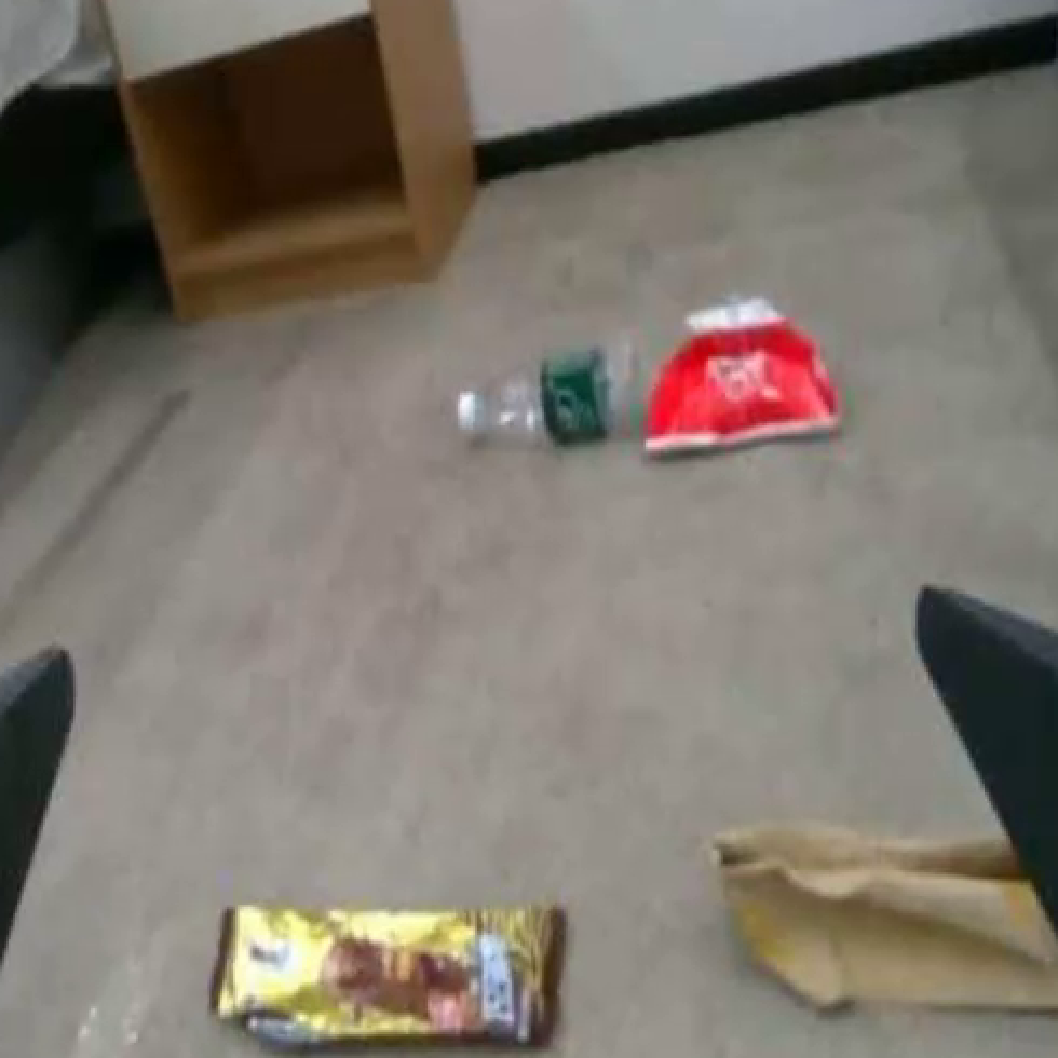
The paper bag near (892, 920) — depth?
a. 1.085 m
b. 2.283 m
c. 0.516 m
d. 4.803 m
c.

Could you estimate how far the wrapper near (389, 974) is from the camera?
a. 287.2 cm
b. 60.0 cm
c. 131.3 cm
b.

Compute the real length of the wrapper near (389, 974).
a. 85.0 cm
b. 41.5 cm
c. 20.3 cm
c.

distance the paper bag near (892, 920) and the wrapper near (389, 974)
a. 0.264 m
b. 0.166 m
a.

